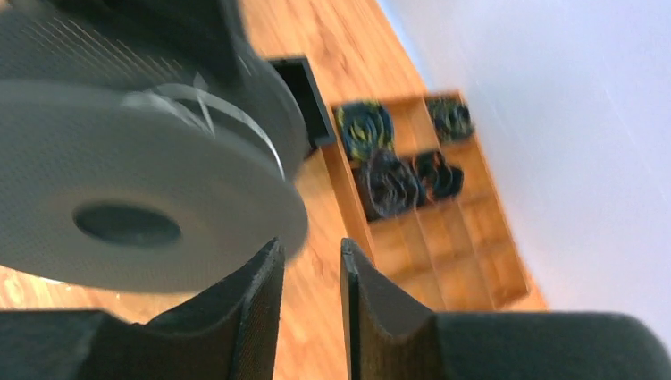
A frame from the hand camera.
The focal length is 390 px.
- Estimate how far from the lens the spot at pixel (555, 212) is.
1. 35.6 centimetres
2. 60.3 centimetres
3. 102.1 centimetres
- 2
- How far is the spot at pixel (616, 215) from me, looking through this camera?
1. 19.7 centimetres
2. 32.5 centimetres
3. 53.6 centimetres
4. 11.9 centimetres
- 3
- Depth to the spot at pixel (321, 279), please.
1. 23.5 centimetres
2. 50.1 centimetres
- 2
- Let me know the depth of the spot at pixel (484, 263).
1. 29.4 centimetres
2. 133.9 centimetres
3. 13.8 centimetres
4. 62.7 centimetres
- 4
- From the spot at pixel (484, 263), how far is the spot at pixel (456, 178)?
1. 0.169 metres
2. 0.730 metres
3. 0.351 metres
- 1
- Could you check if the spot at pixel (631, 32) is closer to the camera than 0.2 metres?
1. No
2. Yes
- 1
